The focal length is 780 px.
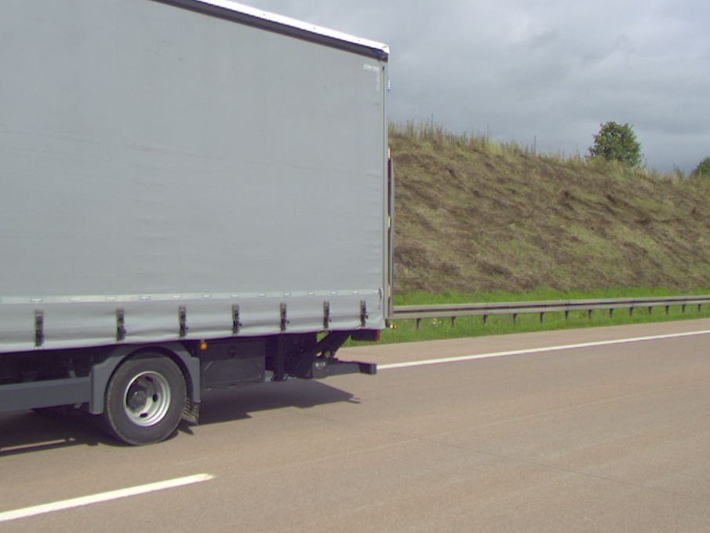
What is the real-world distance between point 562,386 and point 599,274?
2557cm

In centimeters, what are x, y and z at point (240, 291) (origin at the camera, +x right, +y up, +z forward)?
(-108, -22, 718)

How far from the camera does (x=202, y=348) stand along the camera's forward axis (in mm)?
7472

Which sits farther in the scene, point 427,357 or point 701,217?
point 701,217

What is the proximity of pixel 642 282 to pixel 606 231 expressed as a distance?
5.54 meters

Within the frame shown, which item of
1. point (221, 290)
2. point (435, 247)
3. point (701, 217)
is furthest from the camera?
point (701, 217)

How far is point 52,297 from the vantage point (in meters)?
5.87

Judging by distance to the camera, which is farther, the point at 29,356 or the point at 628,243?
the point at 628,243

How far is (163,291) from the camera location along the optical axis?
6586 mm

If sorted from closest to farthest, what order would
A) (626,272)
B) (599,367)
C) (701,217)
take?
(599,367), (626,272), (701,217)

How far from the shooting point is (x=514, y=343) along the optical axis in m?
16.8

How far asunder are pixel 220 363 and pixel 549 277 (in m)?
25.7

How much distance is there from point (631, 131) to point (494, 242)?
40.9 m

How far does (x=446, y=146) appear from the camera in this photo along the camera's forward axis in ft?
138

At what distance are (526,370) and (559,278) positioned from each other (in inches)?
811

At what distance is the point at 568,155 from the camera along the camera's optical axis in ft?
174

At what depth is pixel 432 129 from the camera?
42775 millimetres

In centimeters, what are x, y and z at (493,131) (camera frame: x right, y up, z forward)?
(806, 762, 4654)

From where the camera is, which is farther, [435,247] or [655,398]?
[435,247]

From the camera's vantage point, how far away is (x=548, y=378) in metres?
11.2

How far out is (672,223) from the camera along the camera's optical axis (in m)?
49.7

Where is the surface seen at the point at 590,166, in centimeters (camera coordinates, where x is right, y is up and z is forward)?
(1556, 637, 5347)

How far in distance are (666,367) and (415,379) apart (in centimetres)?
434
